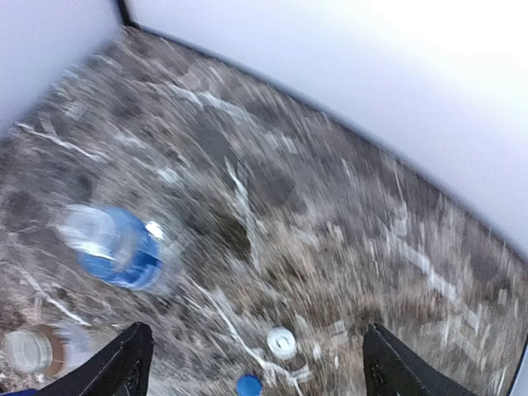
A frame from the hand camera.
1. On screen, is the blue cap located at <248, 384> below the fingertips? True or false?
true
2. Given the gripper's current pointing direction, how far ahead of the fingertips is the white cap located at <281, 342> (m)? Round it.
0.16
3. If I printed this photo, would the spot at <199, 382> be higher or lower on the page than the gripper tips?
lower
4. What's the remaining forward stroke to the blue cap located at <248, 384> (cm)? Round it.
11
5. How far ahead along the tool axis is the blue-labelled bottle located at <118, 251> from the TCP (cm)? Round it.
11
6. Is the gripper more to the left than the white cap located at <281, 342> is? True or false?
true
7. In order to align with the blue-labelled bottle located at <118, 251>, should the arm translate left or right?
left
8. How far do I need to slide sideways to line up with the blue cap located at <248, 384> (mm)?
left 11
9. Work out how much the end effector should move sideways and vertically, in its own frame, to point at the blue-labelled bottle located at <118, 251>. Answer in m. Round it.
left 0.11; down 0.04
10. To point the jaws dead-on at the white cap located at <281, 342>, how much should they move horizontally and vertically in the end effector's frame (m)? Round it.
right 0.03; down 0.22
